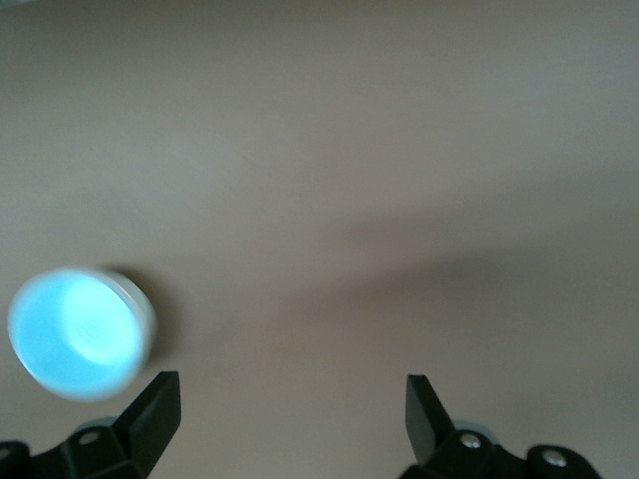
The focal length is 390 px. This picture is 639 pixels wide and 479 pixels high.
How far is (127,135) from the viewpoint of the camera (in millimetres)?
395

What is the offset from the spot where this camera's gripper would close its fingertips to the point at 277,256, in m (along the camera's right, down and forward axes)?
(-0.037, -0.043, 0.245)

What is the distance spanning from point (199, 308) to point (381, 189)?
0.232 m

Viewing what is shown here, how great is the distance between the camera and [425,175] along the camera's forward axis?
395 millimetres

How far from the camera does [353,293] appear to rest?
0.412 metres

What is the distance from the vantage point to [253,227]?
40.5 cm

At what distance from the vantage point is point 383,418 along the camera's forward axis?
42.9 cm

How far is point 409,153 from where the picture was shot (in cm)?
39.2

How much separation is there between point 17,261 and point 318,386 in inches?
13.87

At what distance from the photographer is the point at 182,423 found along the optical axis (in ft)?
1.419

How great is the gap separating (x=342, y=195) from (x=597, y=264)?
0.916ft

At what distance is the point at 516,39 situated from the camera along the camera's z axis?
379 mm

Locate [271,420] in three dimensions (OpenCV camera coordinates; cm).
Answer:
(-5.7, 20.1, 43.1)

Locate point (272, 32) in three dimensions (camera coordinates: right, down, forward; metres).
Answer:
(-0.050, -0.207, 0.381)

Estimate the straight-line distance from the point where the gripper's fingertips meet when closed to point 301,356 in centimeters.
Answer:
26.6

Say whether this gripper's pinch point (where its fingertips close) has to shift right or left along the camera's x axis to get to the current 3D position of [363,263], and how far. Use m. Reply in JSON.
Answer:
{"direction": "right", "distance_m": 0.055}

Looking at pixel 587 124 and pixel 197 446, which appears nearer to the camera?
pixel 587 124

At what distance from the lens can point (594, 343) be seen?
0.415m

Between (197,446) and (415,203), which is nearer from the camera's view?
(415,203)

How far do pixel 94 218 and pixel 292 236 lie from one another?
0.690 feet

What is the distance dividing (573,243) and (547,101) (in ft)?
0.490

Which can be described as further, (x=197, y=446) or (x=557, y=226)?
(x=197, y=446)

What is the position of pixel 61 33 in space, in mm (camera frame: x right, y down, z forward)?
(-262, -209, 385)

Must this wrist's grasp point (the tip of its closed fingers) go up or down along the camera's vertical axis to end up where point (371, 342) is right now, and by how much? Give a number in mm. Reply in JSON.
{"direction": "down", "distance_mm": 51}

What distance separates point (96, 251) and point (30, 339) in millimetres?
102
